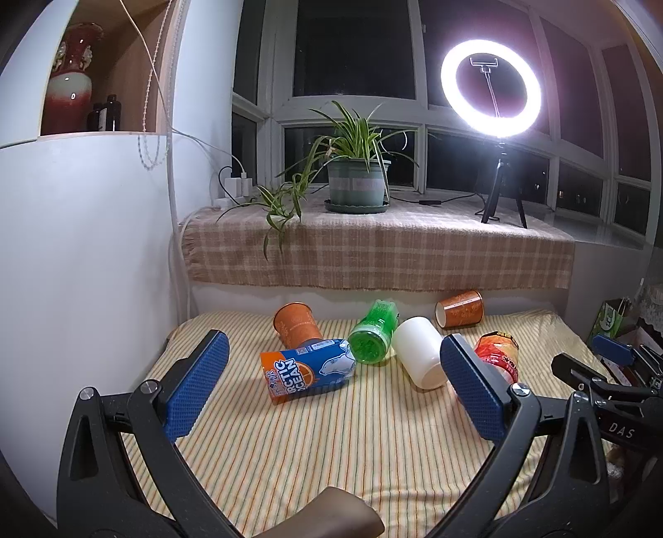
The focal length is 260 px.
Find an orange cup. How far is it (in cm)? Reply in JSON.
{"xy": [296, 325], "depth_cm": 37.8}
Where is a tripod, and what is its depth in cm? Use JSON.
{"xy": [493, 91], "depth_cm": 40.4}
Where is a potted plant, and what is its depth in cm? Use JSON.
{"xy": [359, 182], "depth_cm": 50.6}
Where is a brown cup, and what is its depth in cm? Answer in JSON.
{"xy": [460, 309], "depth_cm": 42.4}
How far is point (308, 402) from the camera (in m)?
0.300
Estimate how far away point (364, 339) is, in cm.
35.9
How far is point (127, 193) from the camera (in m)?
0.310
